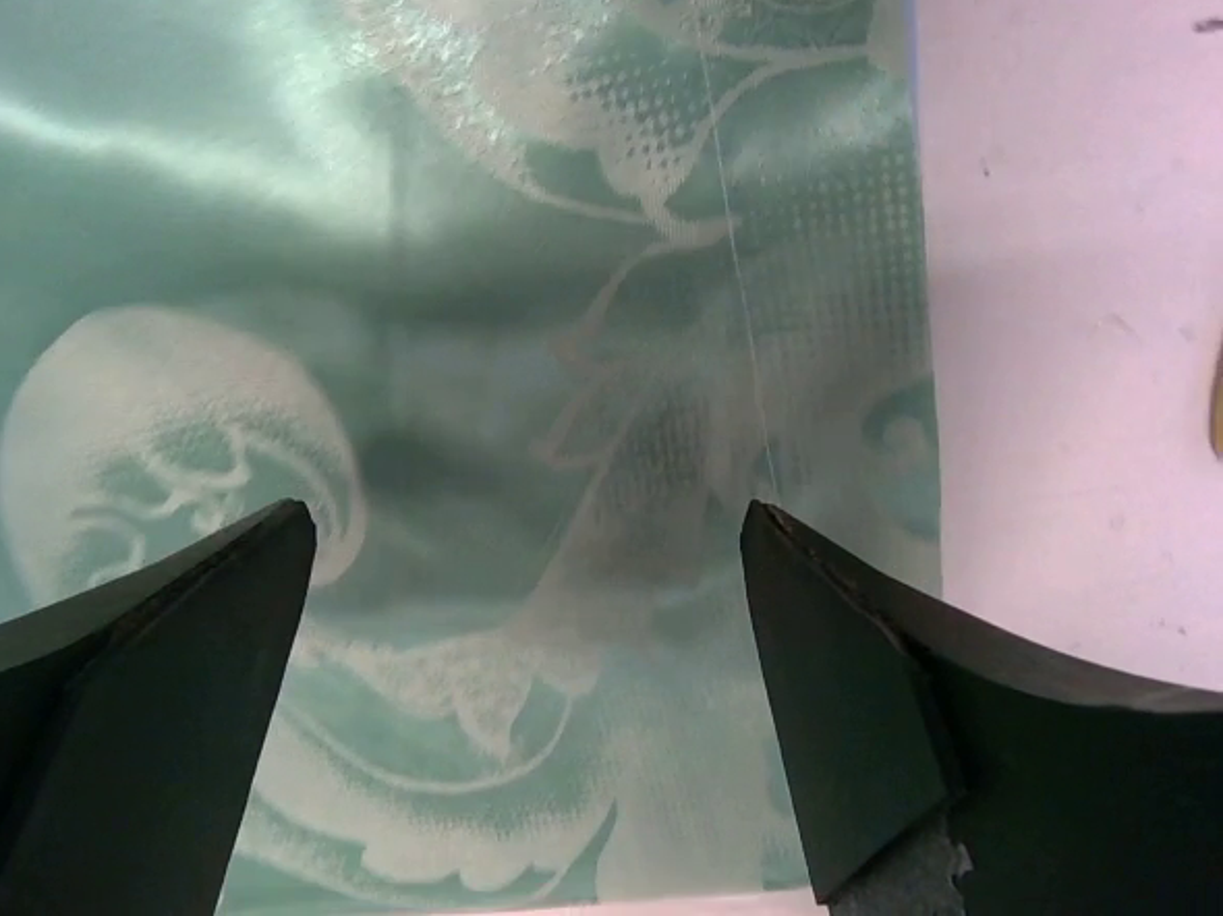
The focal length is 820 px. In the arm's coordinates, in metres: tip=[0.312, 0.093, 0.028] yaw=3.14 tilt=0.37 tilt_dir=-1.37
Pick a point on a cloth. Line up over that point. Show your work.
Cloth: at (492, 241)
Where the gripper would land: (535, 473)
Gap right in the picture ≈ -0.006 m
Gap up in the picture ≈ 0.048 m
Picture right, in the arm's axes = (cos(yaw), sin(yaw)) = (cos(3.14), sin(3.14)) = (-1.000, 0.002)
Picture up, in the arm's axes = (-sin(yaw), cos(yaw)) = (-0.002, -1.000)
Move = gap right * picture right + gap up * picture up = -0.006 * (-1.000, 0.002) + 0.048 * (-0.002, -1.000) = (0.006, -0.048) m
New position = tip + move = (0.312, 0.093) + (0.006, -0.048) = (0.318, 0.045) m
Distance to move = sqrt(0.006^2 + (-0.048)^2) = 0.048 m
Lined up already (within 0.02 m)? 0.048 >= 0.02, so no
